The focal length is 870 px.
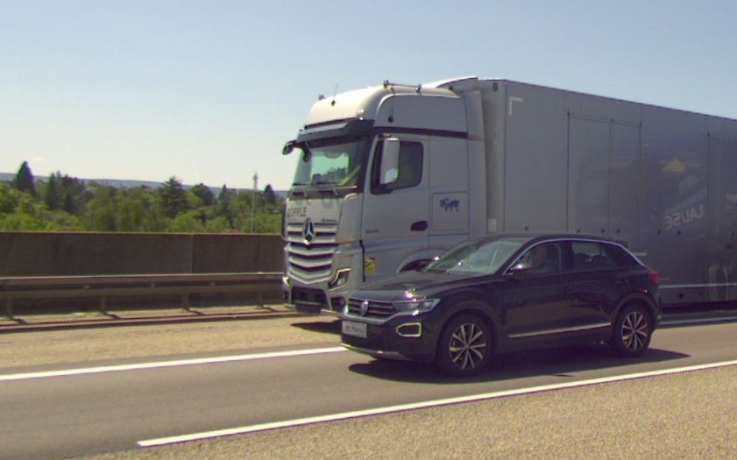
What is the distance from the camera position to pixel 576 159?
50.3ft

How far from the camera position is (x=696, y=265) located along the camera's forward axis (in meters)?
16.9

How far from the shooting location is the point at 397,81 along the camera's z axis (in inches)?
534

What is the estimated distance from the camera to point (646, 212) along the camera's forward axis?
53.2ft

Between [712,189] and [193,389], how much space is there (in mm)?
12427

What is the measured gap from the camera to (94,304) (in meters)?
16.0

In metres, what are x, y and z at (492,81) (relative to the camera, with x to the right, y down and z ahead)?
(2.11, -2.43, 14.74)

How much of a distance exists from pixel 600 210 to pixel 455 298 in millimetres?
7442

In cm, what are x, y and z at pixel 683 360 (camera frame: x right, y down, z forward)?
(376, 151, 994)

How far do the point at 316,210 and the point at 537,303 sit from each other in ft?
18.6

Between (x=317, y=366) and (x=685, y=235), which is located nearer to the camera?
(x=317, y=366)

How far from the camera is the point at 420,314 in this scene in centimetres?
901

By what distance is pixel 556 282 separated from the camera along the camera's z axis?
969cm

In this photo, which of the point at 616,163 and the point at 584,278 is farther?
the point at 616,163

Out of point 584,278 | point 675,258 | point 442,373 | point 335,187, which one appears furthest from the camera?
point 675,258

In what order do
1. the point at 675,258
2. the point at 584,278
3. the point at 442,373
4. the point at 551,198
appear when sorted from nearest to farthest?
the point at 442,373, the point at 584,278, the point at 551,198, the point at 675,258

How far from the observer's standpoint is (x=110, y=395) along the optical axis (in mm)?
8508

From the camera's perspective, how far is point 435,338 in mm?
8969

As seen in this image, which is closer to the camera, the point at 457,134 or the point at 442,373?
the point at 442,373

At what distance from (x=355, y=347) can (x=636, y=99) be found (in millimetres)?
9181

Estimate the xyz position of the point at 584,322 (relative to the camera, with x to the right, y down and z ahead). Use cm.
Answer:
(251, 105, 989)

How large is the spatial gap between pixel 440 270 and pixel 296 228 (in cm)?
532

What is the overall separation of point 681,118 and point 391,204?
23.0 feet
